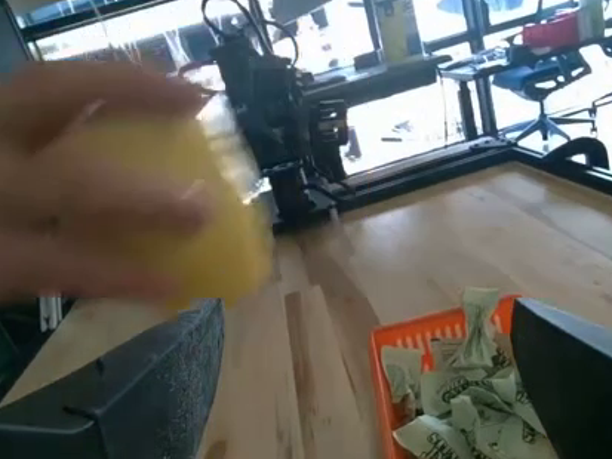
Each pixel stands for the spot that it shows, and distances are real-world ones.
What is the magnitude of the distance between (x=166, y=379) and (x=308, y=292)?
18.88 inches

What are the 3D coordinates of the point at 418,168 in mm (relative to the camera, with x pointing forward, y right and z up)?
(840, 198, 108)

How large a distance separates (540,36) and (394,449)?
2974 mm

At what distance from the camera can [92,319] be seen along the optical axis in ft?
2.19

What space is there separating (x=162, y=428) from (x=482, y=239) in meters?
0.53

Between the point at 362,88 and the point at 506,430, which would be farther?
the point at 362,88

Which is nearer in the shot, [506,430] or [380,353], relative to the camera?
[506,430]

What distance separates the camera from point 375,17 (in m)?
1.31

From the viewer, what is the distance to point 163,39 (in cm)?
374.0

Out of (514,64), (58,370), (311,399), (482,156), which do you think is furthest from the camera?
(514,64)

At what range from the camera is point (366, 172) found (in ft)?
2.93

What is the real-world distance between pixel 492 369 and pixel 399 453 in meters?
0.09

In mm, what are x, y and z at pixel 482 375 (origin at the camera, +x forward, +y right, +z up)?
(294, 110, -91)

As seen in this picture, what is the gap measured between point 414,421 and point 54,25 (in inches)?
167.07

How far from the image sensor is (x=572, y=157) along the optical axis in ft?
2.18

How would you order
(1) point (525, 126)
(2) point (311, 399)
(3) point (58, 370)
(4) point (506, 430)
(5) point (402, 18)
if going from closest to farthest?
(4) point (506, 430)
(2) point (311, 399)
(3) point (58, 370)
(5) point (402, 18)
(1) point (525, 126)

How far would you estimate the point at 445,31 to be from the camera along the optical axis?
326.6 centimetres

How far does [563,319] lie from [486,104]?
2985mm

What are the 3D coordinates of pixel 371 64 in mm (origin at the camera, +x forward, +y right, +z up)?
(1418, 194, 487)

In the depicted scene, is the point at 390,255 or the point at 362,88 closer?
the point at 390,255

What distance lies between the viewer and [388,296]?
0.49 metres

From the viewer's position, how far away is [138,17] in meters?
3.69

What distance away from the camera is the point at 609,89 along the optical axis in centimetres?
280.9
